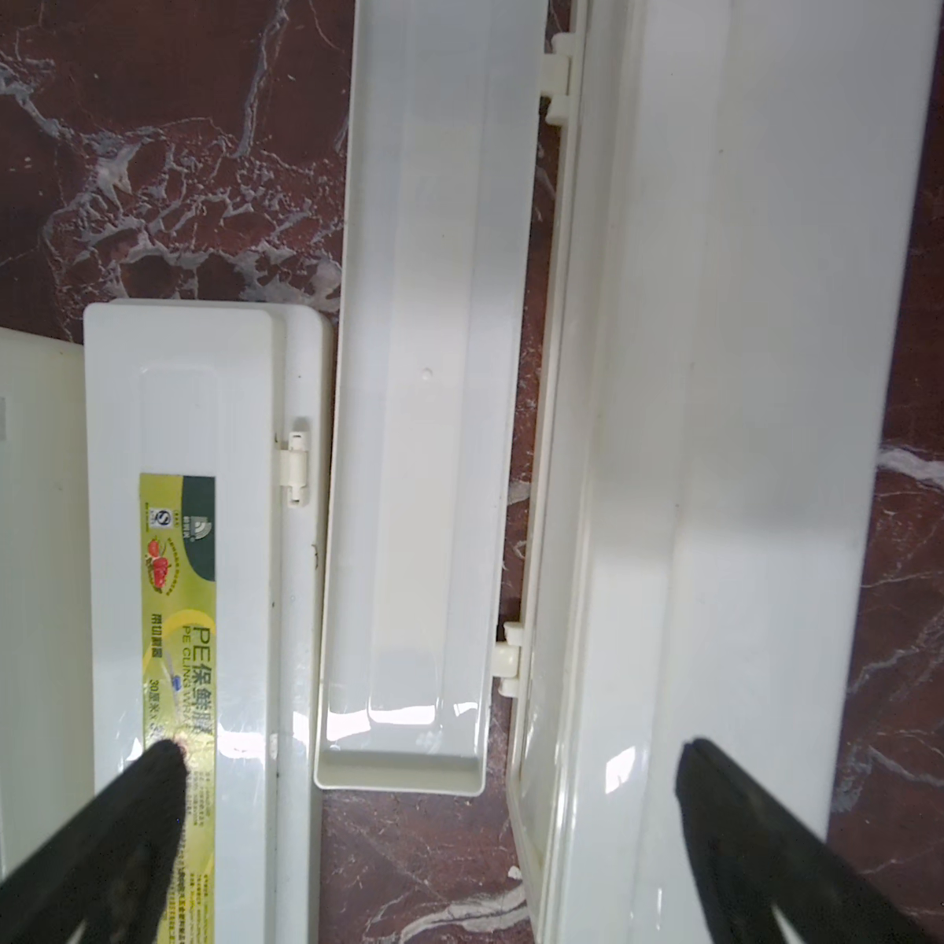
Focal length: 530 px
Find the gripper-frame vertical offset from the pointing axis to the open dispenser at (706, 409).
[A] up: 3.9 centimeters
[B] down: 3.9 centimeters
A
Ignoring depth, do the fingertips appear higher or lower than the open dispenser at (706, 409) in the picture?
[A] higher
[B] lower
B
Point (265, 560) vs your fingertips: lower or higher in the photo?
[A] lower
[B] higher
B
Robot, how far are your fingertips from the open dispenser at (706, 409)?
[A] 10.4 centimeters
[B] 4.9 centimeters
A
